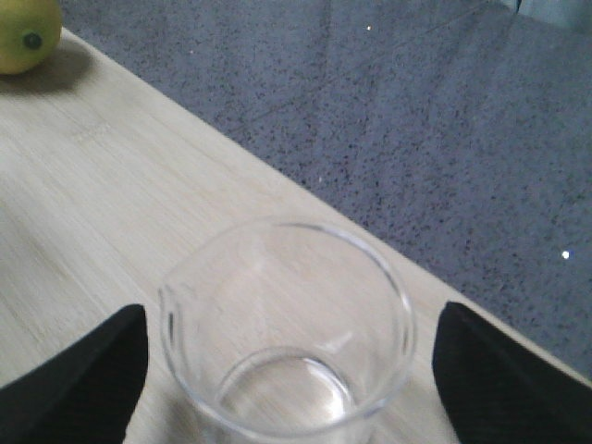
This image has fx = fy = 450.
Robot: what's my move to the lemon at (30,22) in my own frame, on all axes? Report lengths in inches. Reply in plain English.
It needs 5.3 inches to the left, 3.1 inches up and 6.0 inches forward.
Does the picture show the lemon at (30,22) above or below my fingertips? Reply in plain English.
The lemon at (30,22) appears above the fingertips in the picture.
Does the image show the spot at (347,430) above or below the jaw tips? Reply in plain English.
In the image, the spot at (347,430) is below the jaw tips.
